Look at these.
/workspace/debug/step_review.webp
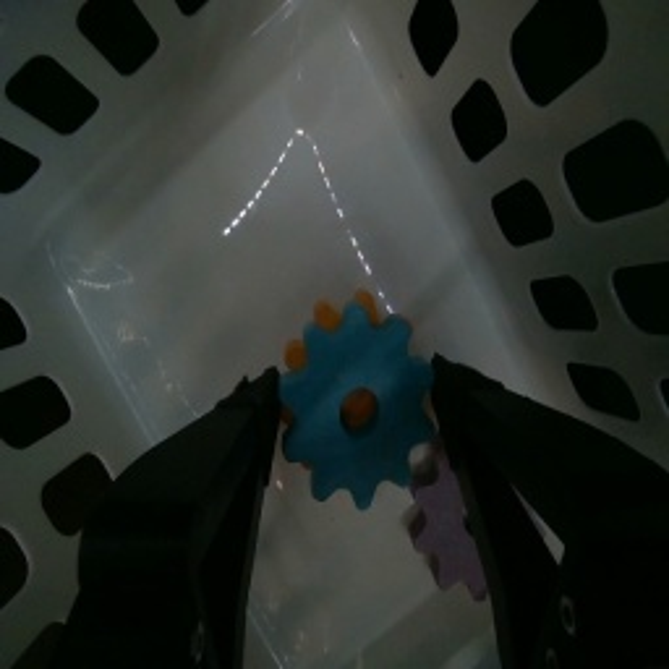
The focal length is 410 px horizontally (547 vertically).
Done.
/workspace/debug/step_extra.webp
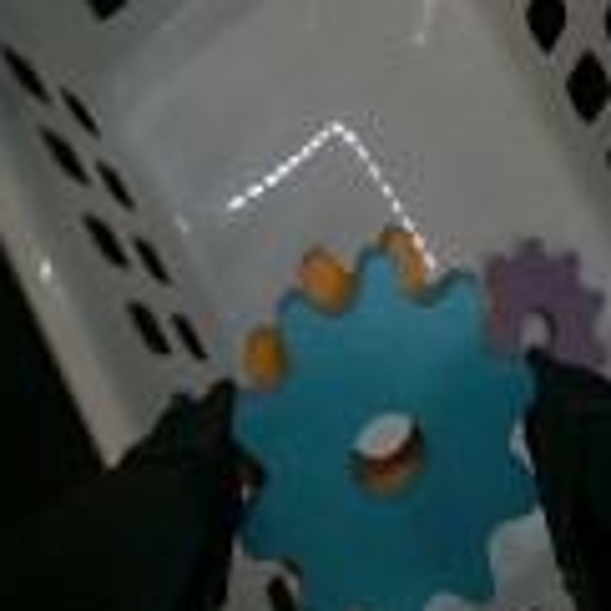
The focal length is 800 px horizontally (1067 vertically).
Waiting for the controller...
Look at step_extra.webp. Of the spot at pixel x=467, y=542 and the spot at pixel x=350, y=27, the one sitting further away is the spot at pixel x=350, y=27.
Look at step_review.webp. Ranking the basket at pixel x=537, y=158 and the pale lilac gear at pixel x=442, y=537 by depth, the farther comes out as the pale lilac gear.
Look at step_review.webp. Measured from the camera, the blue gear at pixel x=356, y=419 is 0.131 metres away.
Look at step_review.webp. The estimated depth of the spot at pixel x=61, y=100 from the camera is 0.127 metres.
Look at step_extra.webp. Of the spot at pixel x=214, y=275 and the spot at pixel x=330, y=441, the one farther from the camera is the spot at pixel x=214, y=275.
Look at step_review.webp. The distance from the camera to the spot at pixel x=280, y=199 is 0.163 metres.
